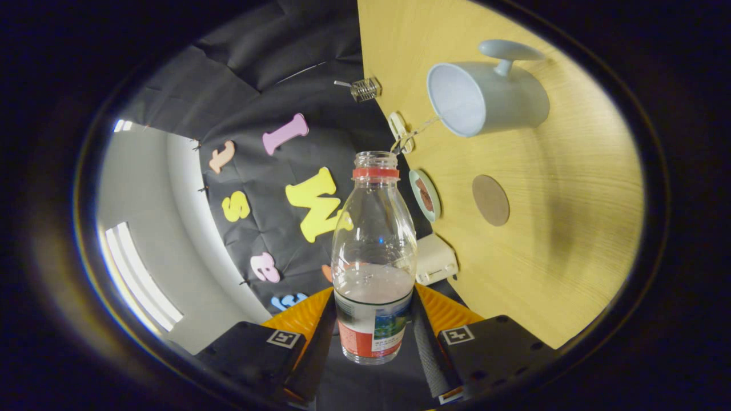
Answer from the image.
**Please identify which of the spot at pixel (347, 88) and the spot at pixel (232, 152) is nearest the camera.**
the spot at pixel (347, 88)

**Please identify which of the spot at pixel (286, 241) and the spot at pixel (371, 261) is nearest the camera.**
the spot at pixel (371, 261)

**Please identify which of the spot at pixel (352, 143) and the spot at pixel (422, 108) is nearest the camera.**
the spot at pixel (422, 108)

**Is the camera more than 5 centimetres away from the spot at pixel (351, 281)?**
yes

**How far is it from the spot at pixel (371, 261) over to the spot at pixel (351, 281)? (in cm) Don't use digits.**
two centimetres

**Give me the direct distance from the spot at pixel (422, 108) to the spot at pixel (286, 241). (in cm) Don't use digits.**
one hundred three centimetres

